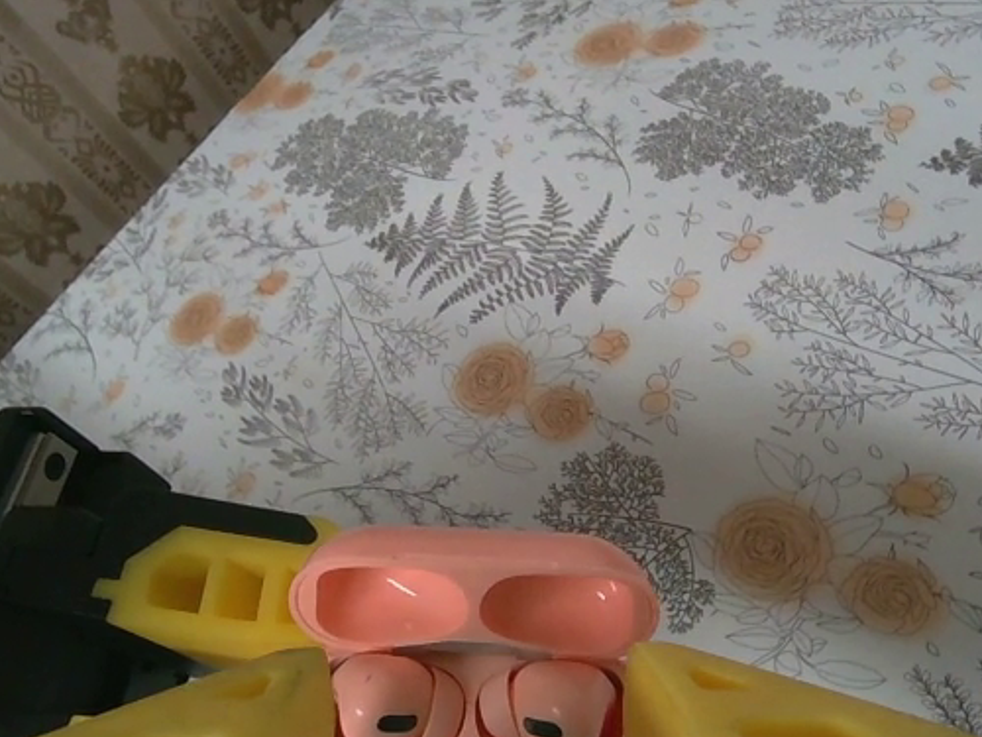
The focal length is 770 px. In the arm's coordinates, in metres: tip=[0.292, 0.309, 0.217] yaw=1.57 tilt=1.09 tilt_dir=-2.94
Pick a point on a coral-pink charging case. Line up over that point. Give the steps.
Coral-pink charging case: pixel (478, 604)
Going straight down, the gripper lands at: (554, 730)
Error right in the image ≈ -0.008 m
Error up in the image ≈ 0.019 m
Image right, in the arm's axes = (cos(yaw), sin(yaw)) = (cos(1.57), sin(1.57)) = (0.001, 1.000)
Image up, in the arm's axes = (-sin(yaw), cos(yaw)) = (-1.000, 0.001)
Move = error right × image right + error up × image up = -0.008 × (0.001, 1.000) + 0.019 × (-1.000, 0.001) = (-0.019, -0.008) m
Goal = tip + move = (0.292, 0.309) + (-0.019, -0.008) = (0.273, 0.301) m
Length of the move = √((-0.019)² + (-0.008)²) = 0.021 m
Lined up already (within 0.02 m)? 0.021 ≥ 0.02, so no
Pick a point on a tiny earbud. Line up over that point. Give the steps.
Tiny earbud: pixel (395, 702)
Going straight down, the gripper lands at: (554, 730)
Error right in the image ≈ -0.022 m
Error up in the image ≈ 0.005 m
Image right, in the arm's axes = (cos(yaw), sin(yaw)) = (cos(1.57), sin(1.57)) = (0.001, 1.000)
Image up, in the arm's axes = (-sin(yaw), cos(yaw)) = (-1.000, 0.001)
Move = error right × image right + error up × image up = -0.022 × (0.001, 1.000) + 0.005 × (-1.000, 0.001) = (-0.005, -0.022) m
Goal = tip + move = (0.292, 0.309) + (-0.005, -0.022) = (0.287, 0.287) m
Length of the move = √((-0.005)² + (-0.022)²) = 0.023 m
Lined up already (within 0.02 m)? 0.023 ≥ 0.02, so no
